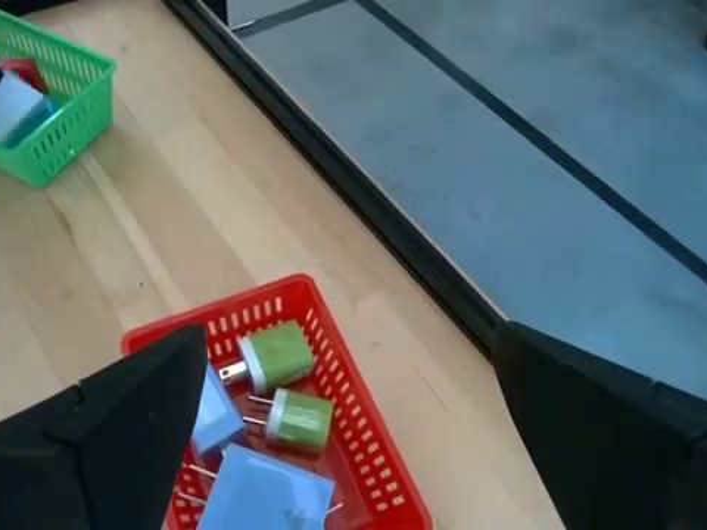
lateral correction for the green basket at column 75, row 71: left
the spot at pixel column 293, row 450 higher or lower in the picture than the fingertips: lower
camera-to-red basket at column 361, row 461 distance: 273mm
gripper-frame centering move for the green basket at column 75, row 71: 206mm to the left, 66mm up
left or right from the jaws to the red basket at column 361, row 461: right
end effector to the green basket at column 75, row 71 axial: 324mm
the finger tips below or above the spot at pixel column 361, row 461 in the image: above
